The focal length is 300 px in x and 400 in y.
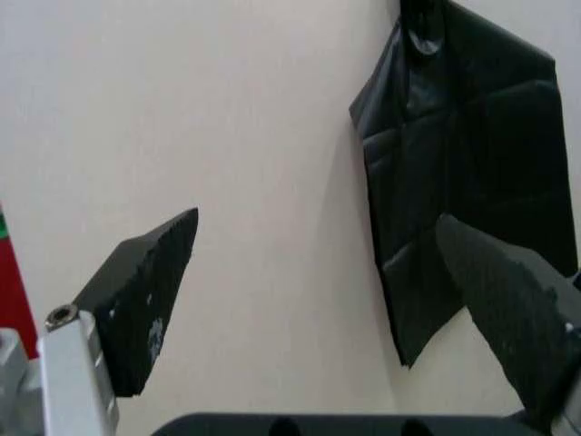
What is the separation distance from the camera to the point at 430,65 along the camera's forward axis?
41.2 cm

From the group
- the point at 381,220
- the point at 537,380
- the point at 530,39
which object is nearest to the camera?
the point at 537,380

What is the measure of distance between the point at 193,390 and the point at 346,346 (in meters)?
0.231

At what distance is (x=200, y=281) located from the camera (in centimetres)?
41.3

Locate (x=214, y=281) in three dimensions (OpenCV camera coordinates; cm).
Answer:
(-10.5, 6.5, 41.6)

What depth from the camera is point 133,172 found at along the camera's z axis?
1.291 feet

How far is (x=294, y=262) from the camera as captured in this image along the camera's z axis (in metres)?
0.427

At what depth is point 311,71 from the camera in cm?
41.6

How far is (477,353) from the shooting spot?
49.0 centimetres

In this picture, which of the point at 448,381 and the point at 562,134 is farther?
the point at 448,381

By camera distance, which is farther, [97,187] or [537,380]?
[97,187]

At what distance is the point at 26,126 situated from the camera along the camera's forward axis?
37.5 cm

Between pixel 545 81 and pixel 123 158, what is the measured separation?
561 millimetres

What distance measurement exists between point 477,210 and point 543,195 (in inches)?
3.13

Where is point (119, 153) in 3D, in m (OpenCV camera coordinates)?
(-0.227, -0.066, 0.390)

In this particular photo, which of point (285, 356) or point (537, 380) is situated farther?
point (285, 356)

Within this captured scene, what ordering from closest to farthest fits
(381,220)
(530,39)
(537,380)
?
(537,380) < (381,220) < (530,39)

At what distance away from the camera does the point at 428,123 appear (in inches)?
16.20

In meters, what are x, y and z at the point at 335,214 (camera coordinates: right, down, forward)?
(0.068, -0.005, 0.431)

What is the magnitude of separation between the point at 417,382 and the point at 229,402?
0.989 ft

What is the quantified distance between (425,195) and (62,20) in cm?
51.4

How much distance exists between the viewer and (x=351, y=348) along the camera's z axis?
0.449 m

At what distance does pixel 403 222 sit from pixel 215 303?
27.5 centimetres
